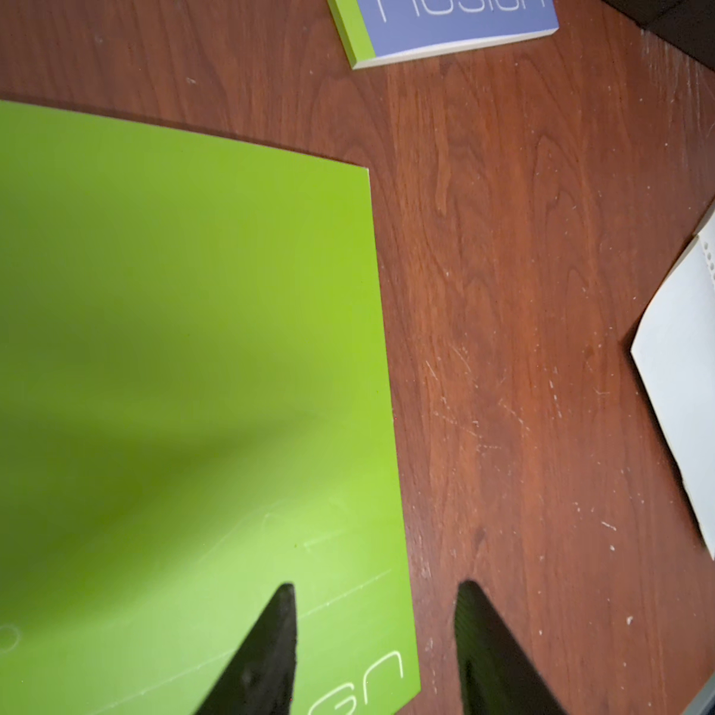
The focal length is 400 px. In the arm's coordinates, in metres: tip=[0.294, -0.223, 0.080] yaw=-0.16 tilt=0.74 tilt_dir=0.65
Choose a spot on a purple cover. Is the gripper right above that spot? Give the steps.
Purple cover: pixel (404, 23)
Going straight down, the gripper lands at: (290, 517)
Offset right in the image ~ 0.047 m
Offset up in the image ~ 0.193 m
Image right, in the arm's axes = (cos(yaw), sin(yaw)) = (cos(-0.16), sin(-0.16)) = (0.987, -0.159)
Image up, in the arm's axes = (-sin(yaw), cos(yaw)) = (0.159, 0.987)
Move = offset right * image right + offset up * image up = 0.047 * (0.987, -0.159) + 0.193 * (0.159, 0.987) = (0.077, 0.183) m
New position = tip + move = (0.294, -0.223) + (0.077, 0.183) = (0.371, -0.040) m
Length of the move = sqrt(0.077**2 + 0.183**2) = 0.199 m
Lined up (within 0.02 m)? 0.199 >= 0.02, so no
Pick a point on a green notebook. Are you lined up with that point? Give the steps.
Green notebook: pixel (102, 291)
Going straight down, the gripper lands at: (290, 517)
Offset right in the image ~ -0.059 m
Offset up in the image ~ 0.072 m
Image right, in the arm's axes = (cos(yaw), sin(yaw)) = (cos(-0.16), sin(-0.16)) = (0.987, -0.159)
Image up, in the arm's axes = (-sin(yaw), cos(yaw)) = (0.159, 0.987)
Move = offset right * image right + offset up * image up = -0.059 * (0.987, -0.159) + 0.072 * (0.159, 0.987) = (-0.047, 0.080) m
New position = tip + move = (0.294, -0.223) + (-0.047, 0.080) = (0.247, -0.143) m
Length of the move = sqrt((-0.047)**2 + 0.080**2) = 0.093 m
Lined up (within 0.02 m)? 0.093 >= 0.02, so no
